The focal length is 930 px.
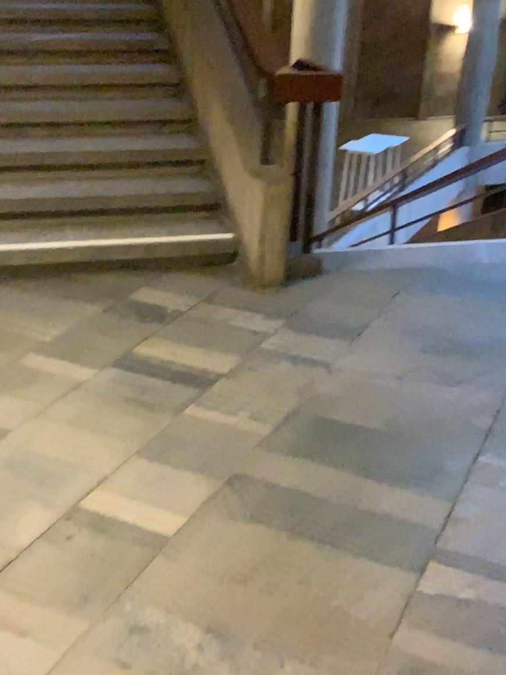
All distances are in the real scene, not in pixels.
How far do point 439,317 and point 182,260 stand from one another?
3.96 ft

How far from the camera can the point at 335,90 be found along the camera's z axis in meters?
4.00

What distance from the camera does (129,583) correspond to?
2238 mm

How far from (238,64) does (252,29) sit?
0.19 m

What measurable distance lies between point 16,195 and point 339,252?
1587 millimetres

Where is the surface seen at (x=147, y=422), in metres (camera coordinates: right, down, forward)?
(-0.34, 0.27, 2.99)

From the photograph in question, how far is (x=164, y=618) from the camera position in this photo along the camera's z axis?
7.00ft

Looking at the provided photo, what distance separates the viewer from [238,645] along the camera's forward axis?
2069 millimetres

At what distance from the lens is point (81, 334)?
11.7 feet

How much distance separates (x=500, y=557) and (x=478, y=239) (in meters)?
2.71

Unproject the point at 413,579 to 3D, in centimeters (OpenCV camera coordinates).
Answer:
(39, 59, 232)

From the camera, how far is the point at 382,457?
9.40ft

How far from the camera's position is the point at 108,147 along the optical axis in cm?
473

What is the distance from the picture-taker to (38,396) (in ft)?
10.2

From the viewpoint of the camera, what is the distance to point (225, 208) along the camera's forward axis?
442 cm

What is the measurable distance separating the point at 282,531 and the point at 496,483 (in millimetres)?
678

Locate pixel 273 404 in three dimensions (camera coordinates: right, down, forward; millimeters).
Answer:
(69, 226, 3151)

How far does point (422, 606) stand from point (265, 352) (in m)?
1.47
